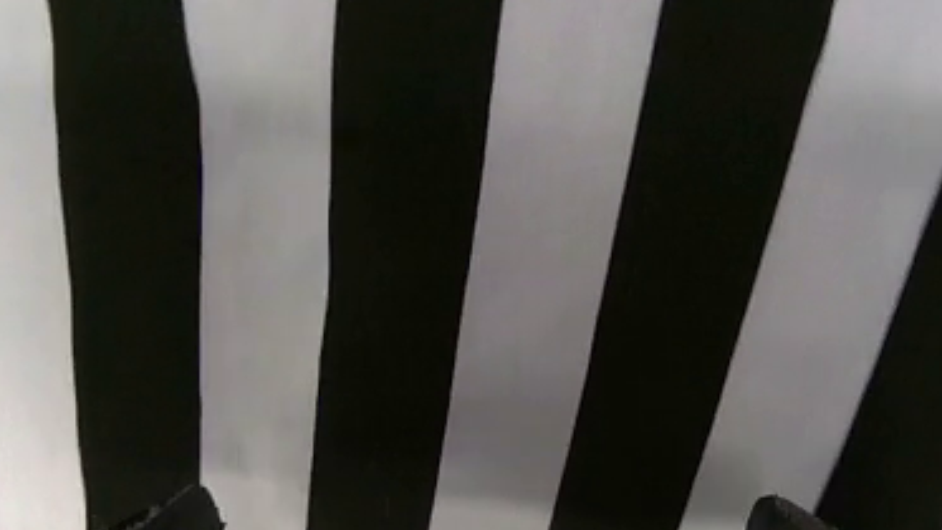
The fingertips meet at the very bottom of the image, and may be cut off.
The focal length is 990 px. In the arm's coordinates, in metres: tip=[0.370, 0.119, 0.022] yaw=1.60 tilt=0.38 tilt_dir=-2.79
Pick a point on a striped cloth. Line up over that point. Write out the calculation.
Striped cloth: pixel (501, 182)
Going straight down, the gripper lands at: (487, 491)
Gap right in the picture: about 0.002 m
Gap up in the picture: about 0.051 m
Picture right, in the arm's axes = (cos(yaw), sin(yaw)) = (cos(1.60), sin(1.60)) = (-0.029, 1.000)
Picture up, in the arm's axes = (-sin(yaw), cos(yaw)) = (-1.000, -0.029)
Move = gap right * picture right + gap up * picture up = 0.002 * (-0.029, 1.000) + 0.051 * (-1.000, -0.029) = (-0.051, 0.001) m
New position = tip + move = (0.370, 0.119) + (-0.051, 0.001) = (0.319, 0.120) m
Distance to move = sqrt((-0.051)^2 + 0.001^2) = 0.051 m
Lined up to begin with (within 0.02 m)? 0.051 >= 0.02, so no
